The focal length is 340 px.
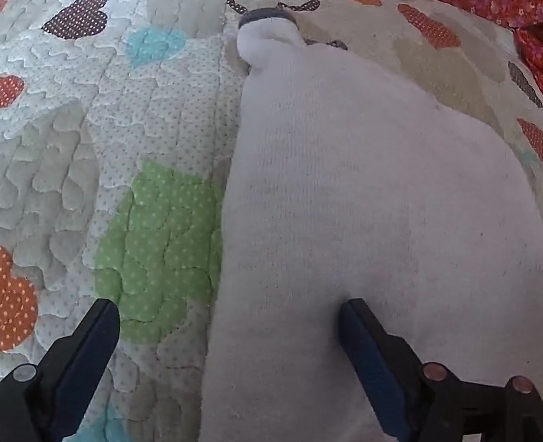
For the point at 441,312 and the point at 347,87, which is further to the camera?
the point at 347,87

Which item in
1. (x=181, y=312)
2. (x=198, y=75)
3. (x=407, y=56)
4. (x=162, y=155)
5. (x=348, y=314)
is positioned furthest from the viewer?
(x=407, y=56)

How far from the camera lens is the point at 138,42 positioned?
0.23 m

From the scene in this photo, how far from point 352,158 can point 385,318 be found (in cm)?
6.2

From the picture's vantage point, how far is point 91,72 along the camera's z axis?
0.21 metres

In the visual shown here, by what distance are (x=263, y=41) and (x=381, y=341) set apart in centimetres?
17.6

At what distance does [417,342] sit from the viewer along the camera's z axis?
0.378ft

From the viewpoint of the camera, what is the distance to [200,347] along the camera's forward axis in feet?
0.46

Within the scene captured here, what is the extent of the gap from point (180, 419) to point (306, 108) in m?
0.15

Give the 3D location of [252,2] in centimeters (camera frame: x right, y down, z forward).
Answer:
(-1.3, -21.2, 27.7)

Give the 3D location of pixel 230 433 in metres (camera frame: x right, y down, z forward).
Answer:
(-0.011, 0.067, 0.090)

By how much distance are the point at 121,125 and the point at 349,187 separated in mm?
147

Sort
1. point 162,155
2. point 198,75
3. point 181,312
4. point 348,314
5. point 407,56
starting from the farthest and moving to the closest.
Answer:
point 407,56 → point 198,75 → point 162,155 → point 181,312 → point 348,314

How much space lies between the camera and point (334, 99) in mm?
147

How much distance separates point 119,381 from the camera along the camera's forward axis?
12.6 cm

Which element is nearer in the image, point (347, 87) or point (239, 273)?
point (239, 273)

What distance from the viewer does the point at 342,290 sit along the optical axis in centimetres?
10.9

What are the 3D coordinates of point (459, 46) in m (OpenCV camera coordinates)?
(0.239, -0.209, 0.327)

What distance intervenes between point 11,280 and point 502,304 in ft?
0.81

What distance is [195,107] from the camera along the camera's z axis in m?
0.20

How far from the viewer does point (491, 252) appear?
5.31 inches

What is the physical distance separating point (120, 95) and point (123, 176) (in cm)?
7.2

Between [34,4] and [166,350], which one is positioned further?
[34,4]
